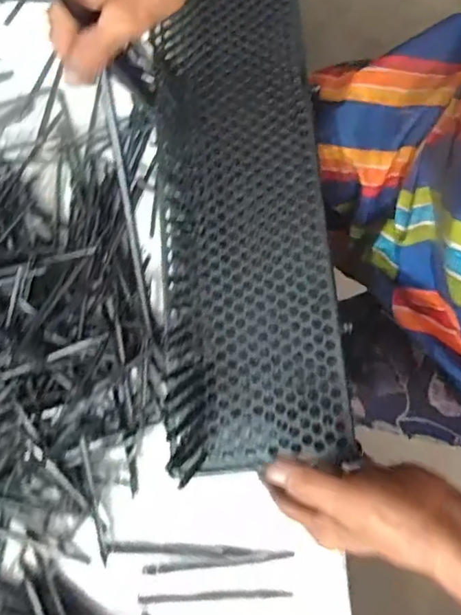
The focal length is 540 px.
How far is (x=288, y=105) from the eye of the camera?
455 mm

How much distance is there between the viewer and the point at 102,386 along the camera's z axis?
535mm

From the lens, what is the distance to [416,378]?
1.760 ft

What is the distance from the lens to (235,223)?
465 millimetres

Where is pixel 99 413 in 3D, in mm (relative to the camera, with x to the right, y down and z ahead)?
(-118, 83, 560)

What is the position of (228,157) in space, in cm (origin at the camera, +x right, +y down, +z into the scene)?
(-0.2, -13.5, 45.9)

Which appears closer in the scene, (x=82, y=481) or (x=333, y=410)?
(x=333, y=410)

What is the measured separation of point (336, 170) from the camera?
0.559 m

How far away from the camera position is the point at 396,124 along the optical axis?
0.511 m

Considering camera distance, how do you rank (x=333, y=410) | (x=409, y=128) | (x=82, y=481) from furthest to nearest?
1. (x=82, y=481)
2. (x=409, y=128)
3. (x=333, y=410)

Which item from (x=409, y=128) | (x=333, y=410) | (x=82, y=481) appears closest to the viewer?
(x=333, y=410)

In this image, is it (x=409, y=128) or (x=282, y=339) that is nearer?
(x=282, y=339)

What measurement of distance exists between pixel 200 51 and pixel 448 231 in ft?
0.922

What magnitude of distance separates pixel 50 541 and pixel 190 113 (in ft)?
1.312

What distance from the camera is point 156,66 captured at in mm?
459

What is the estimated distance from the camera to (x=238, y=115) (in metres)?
0.460

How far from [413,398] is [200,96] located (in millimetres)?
342

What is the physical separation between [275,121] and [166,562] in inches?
15.77

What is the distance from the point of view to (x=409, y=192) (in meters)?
0.507

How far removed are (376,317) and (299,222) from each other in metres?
0.172

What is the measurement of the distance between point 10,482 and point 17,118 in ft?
1.143

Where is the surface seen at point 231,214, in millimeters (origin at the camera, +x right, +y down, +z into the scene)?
(2, -85, 464)
